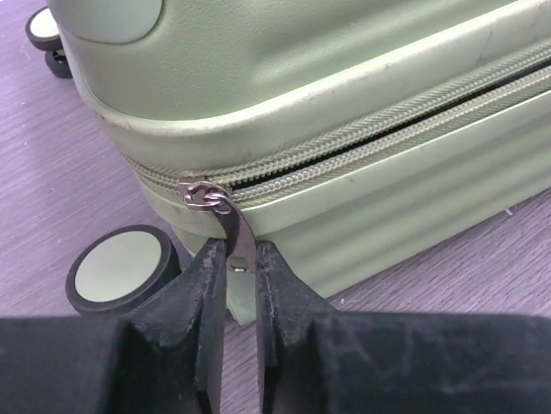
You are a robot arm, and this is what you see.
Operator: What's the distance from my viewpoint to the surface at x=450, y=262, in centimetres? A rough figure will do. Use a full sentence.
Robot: The surface at x=450, y=262 lies at roughly 24 cm from the camera.
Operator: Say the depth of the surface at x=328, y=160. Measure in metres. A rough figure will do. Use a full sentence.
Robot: From where the picture was taken, the surface at x=328, y=160 is about 0.13 m away.
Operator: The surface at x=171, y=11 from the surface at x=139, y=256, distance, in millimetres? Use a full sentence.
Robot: distance from the surface at x=171, y=11 to the surface at x=139, y=256 is roughly 143 mm
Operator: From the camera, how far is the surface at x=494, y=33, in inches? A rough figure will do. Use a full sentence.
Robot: The surface at x=494, y=33 lies at roughly 5 in from the camera.
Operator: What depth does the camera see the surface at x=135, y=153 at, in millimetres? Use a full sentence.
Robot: The surface at x=135, y=153 sits 117 mm from the camera.
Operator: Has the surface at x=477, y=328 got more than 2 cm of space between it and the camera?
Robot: yes
